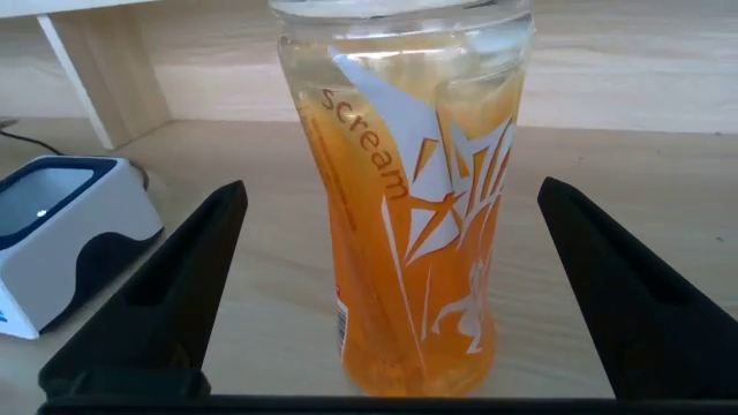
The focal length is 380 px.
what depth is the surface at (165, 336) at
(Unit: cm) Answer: approximately 7.1 centimeters
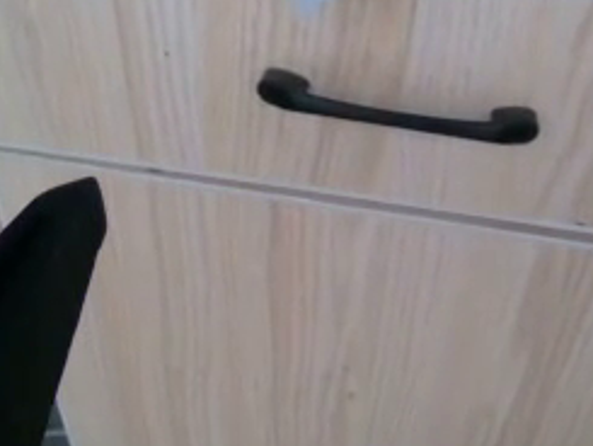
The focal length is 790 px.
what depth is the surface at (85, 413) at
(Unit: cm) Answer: approximately 59.8 centimeters
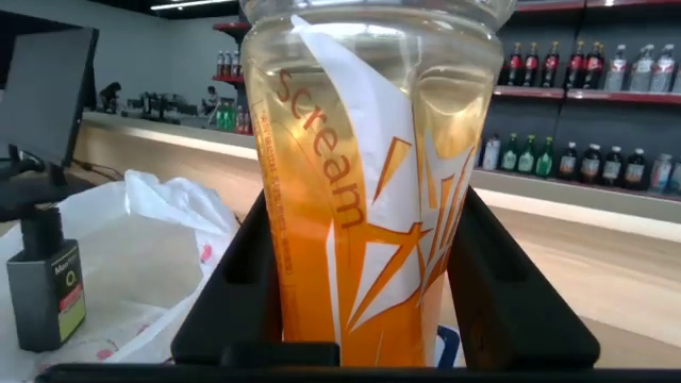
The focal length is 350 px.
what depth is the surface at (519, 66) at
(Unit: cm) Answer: approximately 163.4 centimeters
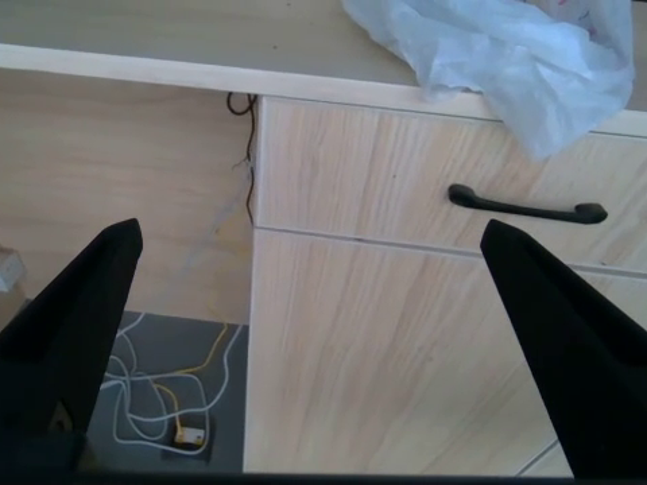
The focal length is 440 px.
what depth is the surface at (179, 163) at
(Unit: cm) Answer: approximately 89.1 centimeters
